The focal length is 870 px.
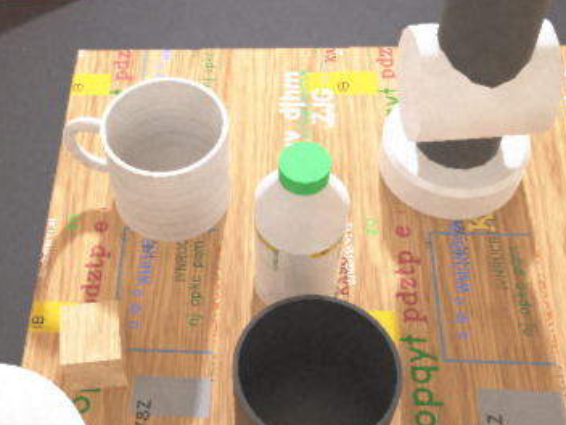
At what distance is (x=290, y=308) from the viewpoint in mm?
512

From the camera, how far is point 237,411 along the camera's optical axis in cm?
49.6

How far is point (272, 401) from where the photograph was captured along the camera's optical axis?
56.2cm

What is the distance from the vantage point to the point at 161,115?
64.3 centimetres

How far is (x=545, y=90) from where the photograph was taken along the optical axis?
568mm

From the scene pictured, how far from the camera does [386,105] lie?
0.710 metres

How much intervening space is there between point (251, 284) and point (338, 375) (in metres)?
0.089

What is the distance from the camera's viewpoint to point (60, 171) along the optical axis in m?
0.666

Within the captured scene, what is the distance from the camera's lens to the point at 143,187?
578mm

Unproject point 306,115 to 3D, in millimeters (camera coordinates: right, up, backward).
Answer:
(18, 78, -703)

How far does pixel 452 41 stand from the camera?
0.549 m

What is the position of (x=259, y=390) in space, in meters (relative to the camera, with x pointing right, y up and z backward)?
(-0.015, -0.115, -0.566)

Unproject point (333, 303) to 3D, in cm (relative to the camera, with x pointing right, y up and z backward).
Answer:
(2.8, -5.2, -50.8)
